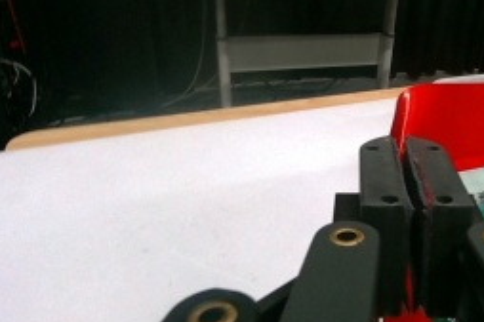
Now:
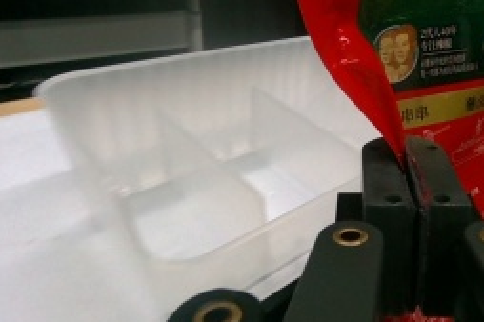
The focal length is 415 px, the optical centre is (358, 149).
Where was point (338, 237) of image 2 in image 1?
on the gripper
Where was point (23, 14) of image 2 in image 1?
[264, 31]
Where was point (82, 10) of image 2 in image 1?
[304, 30]
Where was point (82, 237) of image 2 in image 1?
hidden
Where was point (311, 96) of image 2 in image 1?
out of view
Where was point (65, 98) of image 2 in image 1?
hidden
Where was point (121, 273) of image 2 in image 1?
hidden
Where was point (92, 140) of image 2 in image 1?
hidden
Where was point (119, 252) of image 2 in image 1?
hidden
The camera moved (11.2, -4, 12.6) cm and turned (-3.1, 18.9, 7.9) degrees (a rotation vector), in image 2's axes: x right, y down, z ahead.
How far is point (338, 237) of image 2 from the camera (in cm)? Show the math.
Same point in image 1: it moves with the camera, so can't triangulate
Estimated depth ≈ 7.0 cm
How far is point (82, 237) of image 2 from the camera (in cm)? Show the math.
Same point in image 1: hidden, so can't triangulate
Estimated depth ≈ 25.8 cm
